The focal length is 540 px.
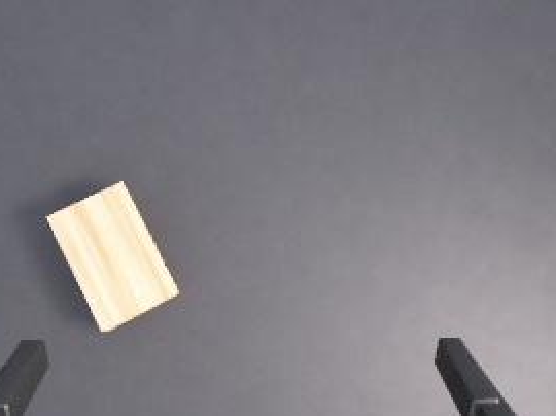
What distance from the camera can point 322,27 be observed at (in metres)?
0.305

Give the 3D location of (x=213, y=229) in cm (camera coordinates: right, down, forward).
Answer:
(-3.3, 1.1, 27.5)

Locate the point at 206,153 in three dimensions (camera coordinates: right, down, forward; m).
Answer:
(-0.037, -0.028, 0.282)

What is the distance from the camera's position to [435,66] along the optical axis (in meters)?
0.311

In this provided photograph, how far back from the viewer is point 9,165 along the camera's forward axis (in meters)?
0.266

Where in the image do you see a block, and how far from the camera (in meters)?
(112, 256), 0.246 meters

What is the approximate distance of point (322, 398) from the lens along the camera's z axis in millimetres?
266

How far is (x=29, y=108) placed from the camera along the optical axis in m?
0.273

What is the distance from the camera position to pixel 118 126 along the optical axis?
278 millimetres

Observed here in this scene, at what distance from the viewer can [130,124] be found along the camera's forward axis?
0.279 meters

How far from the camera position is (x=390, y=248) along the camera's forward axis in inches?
11.26
